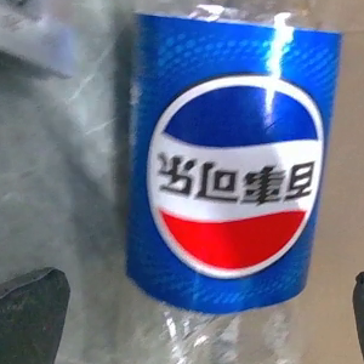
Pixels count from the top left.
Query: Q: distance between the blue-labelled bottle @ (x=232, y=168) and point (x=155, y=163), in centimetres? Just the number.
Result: 2.1
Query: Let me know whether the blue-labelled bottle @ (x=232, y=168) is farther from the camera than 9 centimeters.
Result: Yes
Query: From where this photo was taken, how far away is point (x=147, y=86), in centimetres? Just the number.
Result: 13.8
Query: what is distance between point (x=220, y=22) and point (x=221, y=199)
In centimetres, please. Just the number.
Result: 4.3
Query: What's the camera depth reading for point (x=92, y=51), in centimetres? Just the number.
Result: 15.7
